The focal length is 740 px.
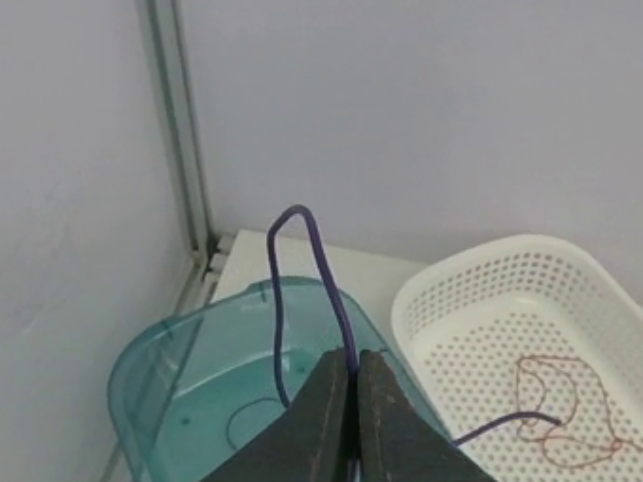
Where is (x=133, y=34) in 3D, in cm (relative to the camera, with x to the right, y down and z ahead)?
(-16.6, -17.6, 65.4)

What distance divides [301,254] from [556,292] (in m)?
0.297

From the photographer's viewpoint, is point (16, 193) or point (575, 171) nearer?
point (16, 193)

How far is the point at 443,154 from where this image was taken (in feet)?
2.455

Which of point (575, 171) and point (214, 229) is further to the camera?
point (214, 229)

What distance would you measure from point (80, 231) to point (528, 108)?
1.352ft

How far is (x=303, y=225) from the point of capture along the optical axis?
0.872 metres

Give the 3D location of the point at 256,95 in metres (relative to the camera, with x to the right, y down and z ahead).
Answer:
(-0.070, -0.142, 0.747)

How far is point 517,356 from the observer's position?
784 mm

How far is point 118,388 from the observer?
0.671 metres

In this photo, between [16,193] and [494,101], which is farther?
[494,101]

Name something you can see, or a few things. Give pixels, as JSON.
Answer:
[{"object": "thin dark navy cable", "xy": [322, 261]}]

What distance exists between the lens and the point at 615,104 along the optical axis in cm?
65.9

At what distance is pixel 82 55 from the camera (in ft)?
1.890

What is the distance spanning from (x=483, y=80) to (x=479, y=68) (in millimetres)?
14

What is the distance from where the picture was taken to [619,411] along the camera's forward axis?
2.425ft

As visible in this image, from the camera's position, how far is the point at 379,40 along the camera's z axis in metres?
0.668

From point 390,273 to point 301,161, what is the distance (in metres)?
0.172
